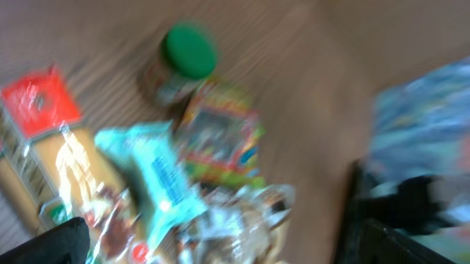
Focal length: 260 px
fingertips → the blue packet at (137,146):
18cm
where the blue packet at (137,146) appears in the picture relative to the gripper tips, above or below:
above
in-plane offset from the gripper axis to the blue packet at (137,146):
8cm to the left, 4cm down
